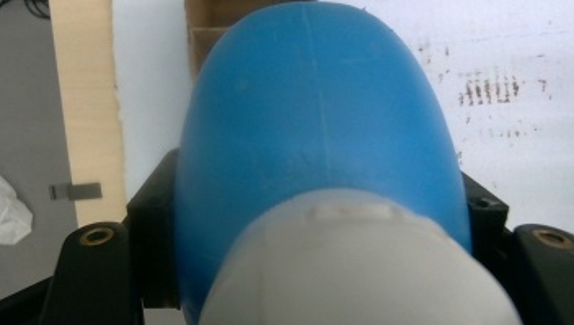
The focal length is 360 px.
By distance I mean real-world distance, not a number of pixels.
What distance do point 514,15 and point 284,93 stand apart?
47.3 centimetres

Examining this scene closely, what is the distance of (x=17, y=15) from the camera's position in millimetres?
1035

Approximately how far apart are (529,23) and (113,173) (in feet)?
1.81

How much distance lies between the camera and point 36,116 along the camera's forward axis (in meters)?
1.07

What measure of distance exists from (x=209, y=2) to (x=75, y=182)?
0.961 feet

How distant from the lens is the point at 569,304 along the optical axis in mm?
65

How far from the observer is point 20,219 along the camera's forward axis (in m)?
1.11

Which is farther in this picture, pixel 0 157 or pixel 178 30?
pixel 0 157

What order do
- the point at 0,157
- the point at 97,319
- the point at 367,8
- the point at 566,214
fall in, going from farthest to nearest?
the point at 0,157 > the point at 566,214 > the point at 367,8 > the point at 97,319

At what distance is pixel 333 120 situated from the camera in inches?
3.09

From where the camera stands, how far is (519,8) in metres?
0.43

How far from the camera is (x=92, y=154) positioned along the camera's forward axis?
17.86 inches

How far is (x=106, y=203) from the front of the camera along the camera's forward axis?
0.46 m

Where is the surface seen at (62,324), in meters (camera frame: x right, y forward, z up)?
(-0.038, 0.057, -0.027)

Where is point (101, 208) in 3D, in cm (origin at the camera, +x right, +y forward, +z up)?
(-25.0, 46.3, -6.2)

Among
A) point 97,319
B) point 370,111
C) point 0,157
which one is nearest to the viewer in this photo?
point 97,319

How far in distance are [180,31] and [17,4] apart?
983 mm

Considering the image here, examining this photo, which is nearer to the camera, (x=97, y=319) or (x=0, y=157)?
(x=97, y=319)

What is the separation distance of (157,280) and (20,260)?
138.2 centimetres

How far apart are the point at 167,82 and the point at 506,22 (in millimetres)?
417

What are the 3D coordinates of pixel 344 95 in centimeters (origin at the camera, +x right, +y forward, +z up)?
(1.3, 8.0, 1.5)

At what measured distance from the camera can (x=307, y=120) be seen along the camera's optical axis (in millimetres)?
78

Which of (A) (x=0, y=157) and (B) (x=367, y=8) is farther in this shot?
(A) (x=0, y=157)
